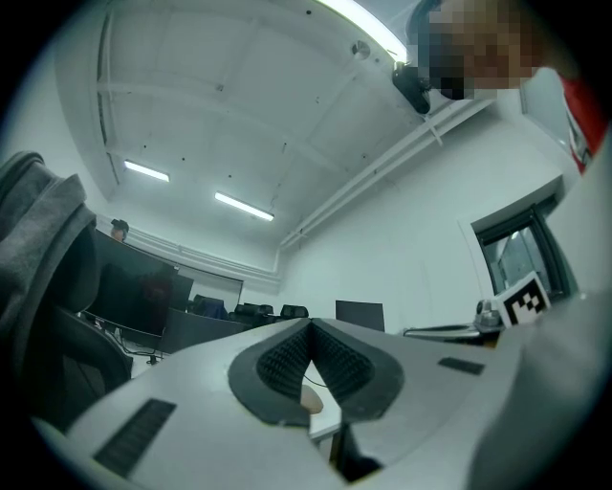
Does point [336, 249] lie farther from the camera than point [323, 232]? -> No
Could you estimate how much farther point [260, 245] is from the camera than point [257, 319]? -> 1.53 meters
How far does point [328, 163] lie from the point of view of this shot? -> 2.19 meters
